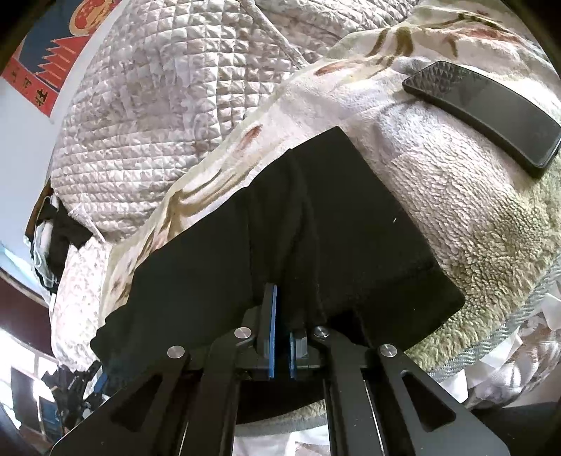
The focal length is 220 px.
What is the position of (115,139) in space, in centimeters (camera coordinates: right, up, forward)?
(-43.4, 25.6, 41.1)

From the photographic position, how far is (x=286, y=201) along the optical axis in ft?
0.515

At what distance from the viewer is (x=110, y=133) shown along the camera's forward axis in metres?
0.395

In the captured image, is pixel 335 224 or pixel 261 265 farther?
pixel 261 265

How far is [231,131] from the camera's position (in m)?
0.449

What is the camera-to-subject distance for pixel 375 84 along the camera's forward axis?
0.182 meters

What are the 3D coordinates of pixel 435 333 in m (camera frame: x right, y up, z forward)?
(0.080, -0.050, 0.080)

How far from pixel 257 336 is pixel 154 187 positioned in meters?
0.552

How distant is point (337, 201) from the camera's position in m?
0.131

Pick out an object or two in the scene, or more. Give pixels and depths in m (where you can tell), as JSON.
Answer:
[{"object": "phone", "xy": [487, 112]}, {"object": "blown-out window", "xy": [21, 354]}, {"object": "black pants", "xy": [315, 228], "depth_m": 0.129}]

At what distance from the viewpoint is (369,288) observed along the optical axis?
97 mm

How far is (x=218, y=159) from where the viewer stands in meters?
0.384

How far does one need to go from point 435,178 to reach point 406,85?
11.8 cm

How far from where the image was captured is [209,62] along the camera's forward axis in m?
0.313

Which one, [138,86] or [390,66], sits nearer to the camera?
[390,66]

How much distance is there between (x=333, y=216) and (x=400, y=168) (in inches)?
2.41

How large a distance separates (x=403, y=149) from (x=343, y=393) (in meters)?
0.152
